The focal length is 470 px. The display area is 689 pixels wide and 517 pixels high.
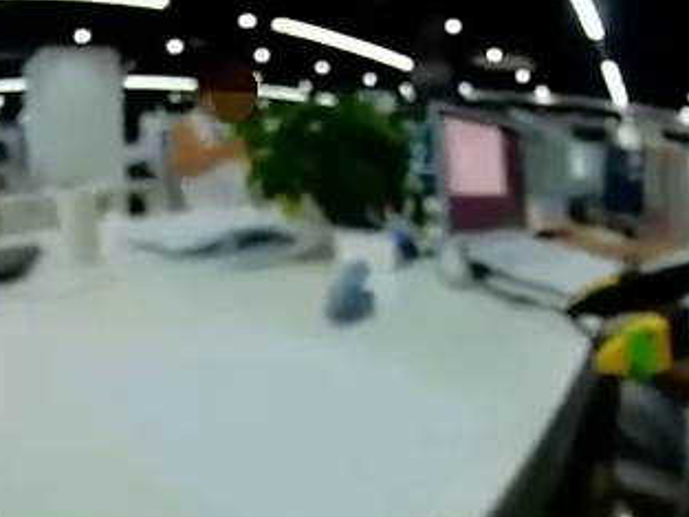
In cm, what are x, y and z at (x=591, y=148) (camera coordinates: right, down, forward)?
(317.1, -143.1, 525.8)

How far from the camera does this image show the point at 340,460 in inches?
9.96

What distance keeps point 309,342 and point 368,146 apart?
418 mm

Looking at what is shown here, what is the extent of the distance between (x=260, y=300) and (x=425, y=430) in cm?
29.8

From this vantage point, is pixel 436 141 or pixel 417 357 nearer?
pixel 417 357

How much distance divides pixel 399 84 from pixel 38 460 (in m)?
6.656

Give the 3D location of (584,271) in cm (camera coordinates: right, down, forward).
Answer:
(43.9, 1.0, 77.4)

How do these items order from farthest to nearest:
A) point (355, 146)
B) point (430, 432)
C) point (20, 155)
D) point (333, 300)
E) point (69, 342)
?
point (20, 155) → point (355, 146) → point (333, 300) → point (69, 342) → point (430, 432)

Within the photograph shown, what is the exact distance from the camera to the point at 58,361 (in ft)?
1.124

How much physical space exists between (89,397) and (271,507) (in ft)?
0.570

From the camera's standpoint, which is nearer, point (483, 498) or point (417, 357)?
point (483, 498)

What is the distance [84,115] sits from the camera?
456.4cm

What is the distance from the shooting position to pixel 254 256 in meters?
0.756

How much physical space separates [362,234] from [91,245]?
0.431m

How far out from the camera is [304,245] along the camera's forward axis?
74.9 cm

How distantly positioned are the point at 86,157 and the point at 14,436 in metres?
5.226

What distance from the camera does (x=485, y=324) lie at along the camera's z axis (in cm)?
50.2

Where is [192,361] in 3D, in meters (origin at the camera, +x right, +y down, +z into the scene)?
(-0.124, 0.085, 0.368)

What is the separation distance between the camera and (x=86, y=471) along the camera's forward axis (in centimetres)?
21.1

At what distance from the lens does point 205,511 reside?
0.198 m

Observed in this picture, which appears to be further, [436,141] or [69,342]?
[436,141]

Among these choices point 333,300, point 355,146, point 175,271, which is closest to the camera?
point 333,300

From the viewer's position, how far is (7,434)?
0.229 metres
